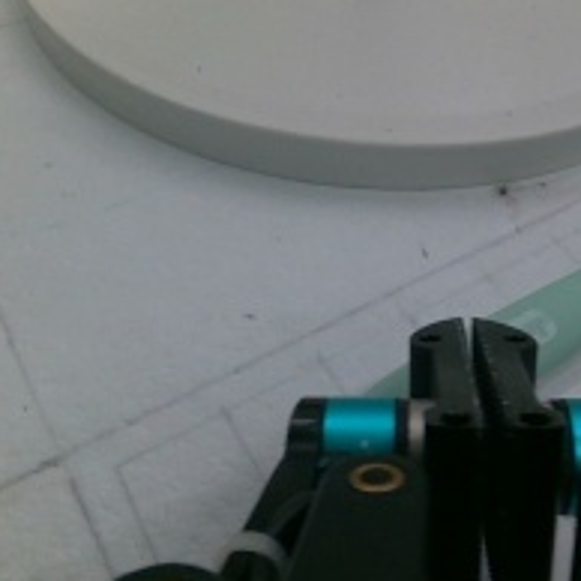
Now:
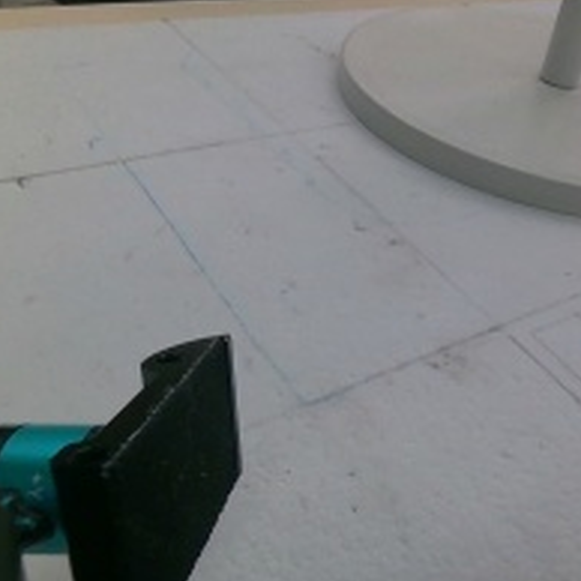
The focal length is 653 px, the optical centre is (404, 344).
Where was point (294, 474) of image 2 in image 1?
out of view
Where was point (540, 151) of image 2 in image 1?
[274, 65]
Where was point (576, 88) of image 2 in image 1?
out of view
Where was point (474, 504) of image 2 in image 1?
out of view
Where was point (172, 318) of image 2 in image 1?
out of view
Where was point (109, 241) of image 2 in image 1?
out of view
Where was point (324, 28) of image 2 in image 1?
out of view
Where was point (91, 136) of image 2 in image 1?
out of view
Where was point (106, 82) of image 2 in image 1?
out of view
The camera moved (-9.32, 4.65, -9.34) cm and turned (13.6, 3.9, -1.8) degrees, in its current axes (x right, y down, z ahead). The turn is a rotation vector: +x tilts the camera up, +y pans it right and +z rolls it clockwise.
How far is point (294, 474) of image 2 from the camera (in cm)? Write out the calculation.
In image 1: out of view, so can't triangulate
Depth by eye ~ 14.4 cm
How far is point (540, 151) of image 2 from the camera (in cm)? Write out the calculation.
In image 1: (274, 65)
Lens distortion: small
Corrected for the turn = (274, 65) rotated by (-13.6, -3.9, 1.8) degrees = (244, 227)
Parallax in x = 244 - 540 = -296 px
Pixels from centre = 244 - 404 = -160 px
Depth = (focal length * move right - pixels from centre * move ahead) / parallax = (653 * (-9.32) - (-160) * (-9.34)) / (-296) = (-6085.96 - 1494.4) / (-296) = -7580.36 / (-296) = 25.6 cm
